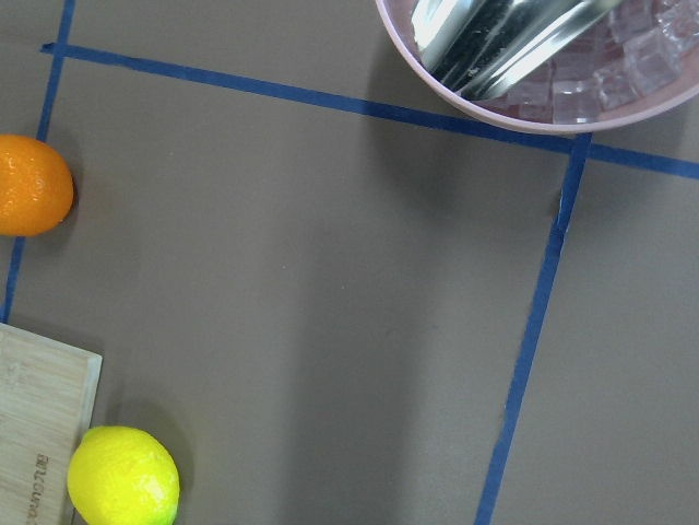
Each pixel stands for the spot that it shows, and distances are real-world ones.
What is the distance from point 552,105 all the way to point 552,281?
0.377 feet

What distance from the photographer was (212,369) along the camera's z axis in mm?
386

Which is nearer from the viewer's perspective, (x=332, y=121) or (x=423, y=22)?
(x=423, y=22)

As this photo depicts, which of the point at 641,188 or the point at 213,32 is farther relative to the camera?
the point at 213,32

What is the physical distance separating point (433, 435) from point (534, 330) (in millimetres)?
101

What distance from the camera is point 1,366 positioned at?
405 millimetres

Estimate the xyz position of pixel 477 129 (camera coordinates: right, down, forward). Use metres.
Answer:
(0.087, -0.089, 0.345)

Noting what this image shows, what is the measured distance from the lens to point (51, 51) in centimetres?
40.9

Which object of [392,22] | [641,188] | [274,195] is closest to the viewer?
[392,22]

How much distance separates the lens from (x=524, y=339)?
1.119 feet

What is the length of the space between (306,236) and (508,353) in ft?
0.536

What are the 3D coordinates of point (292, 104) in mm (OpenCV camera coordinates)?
(-43, -114, 370)

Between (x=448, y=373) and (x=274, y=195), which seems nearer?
(x=448, y=373)

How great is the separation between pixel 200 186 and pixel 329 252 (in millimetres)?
113

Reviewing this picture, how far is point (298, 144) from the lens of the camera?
14.55 inches

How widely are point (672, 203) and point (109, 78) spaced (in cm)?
41.8

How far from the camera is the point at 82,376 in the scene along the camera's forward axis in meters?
0.394

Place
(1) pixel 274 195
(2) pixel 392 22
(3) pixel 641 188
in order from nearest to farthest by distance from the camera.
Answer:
(2) pixel 392 22 → (3) pixel 641 188 → (1) pixel 274 195

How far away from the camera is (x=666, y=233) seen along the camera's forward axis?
1.060 feet

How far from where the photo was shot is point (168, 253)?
391mm

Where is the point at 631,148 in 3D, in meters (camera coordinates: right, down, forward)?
(0.182, -0.073, 0.327)

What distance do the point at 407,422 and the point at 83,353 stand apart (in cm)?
25.7

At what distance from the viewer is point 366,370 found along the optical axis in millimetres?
362
